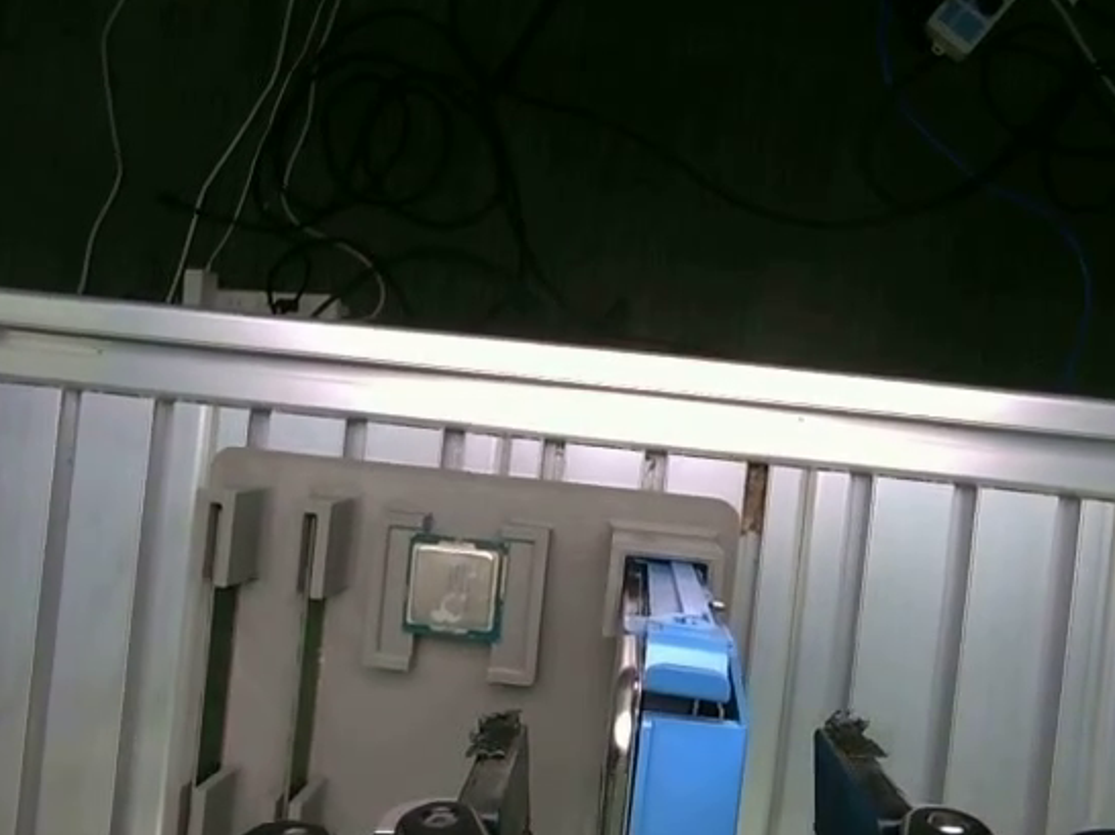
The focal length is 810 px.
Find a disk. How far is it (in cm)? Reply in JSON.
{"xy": [683, 758], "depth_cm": 15.7}
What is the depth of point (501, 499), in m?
0.310
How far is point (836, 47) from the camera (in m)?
1.122
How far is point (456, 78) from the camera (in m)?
1.157
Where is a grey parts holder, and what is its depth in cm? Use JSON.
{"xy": [348, 711], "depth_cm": 31.3}
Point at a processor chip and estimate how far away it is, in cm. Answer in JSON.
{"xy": [452, 588], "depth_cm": 29.9}
